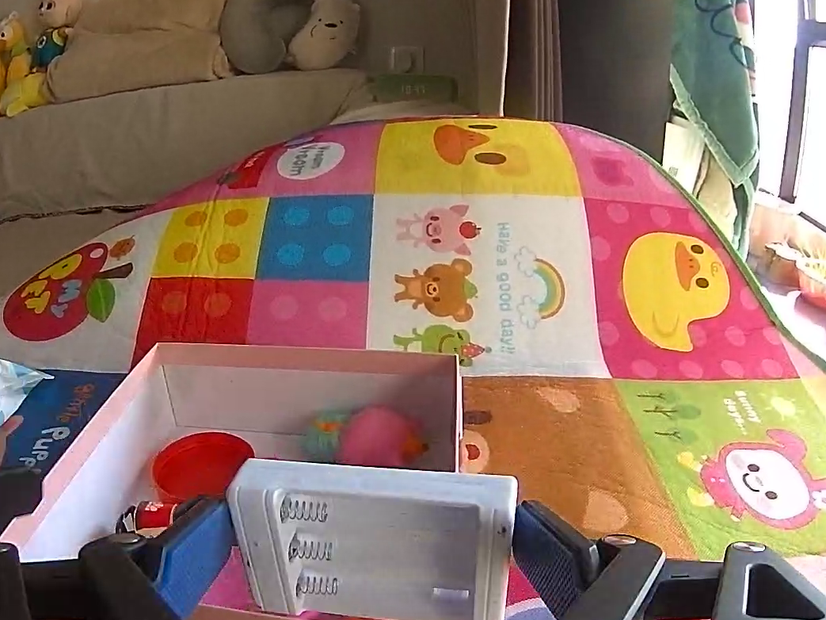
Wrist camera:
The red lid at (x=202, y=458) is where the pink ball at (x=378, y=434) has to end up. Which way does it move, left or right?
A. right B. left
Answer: B.
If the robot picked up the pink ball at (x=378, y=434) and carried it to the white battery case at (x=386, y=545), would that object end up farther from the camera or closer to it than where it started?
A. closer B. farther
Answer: A.
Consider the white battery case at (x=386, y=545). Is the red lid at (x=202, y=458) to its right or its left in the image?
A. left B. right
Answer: A.
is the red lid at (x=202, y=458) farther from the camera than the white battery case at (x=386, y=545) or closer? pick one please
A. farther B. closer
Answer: A.
